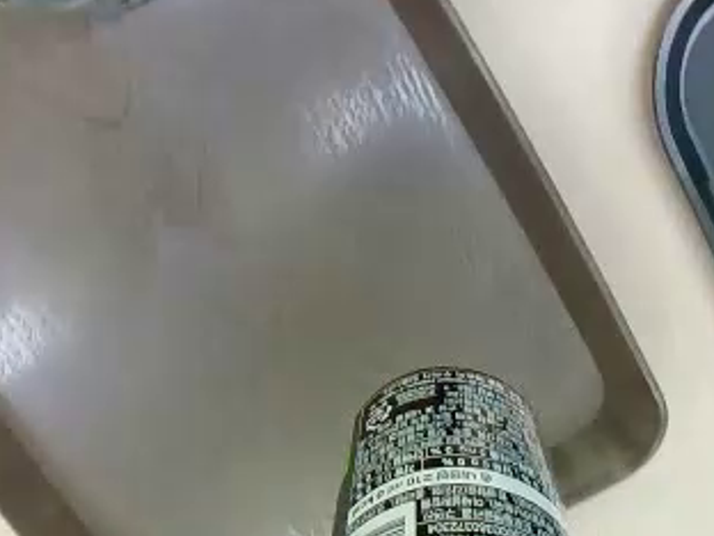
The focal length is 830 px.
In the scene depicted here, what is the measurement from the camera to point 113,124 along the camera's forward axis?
330mm

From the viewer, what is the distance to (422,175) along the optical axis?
328mm

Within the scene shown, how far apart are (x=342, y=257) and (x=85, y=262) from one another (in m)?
0.111

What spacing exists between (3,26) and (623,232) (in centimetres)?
27.5

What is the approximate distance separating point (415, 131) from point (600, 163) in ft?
0.251

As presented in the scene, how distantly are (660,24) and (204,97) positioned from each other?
184mm

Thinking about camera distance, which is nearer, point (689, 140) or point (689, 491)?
point (689, 140)

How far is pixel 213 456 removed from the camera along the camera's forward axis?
1.209 ft

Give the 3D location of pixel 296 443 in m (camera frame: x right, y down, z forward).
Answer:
(-0.028, 0.078, 0.364)

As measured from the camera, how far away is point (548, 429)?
0.357 meters

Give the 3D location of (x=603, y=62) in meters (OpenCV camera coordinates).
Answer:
(0.097, -0.083, 0.315)

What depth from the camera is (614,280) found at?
1.114ft

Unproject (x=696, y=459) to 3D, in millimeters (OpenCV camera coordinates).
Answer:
(160, 88, 360)

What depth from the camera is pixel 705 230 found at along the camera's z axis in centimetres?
32.6

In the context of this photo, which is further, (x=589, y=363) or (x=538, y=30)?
(x=589, y=363)

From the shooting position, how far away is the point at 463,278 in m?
0.339

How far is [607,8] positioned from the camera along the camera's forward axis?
1.015 ft

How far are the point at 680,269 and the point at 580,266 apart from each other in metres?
0.050

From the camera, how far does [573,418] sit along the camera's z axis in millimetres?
353
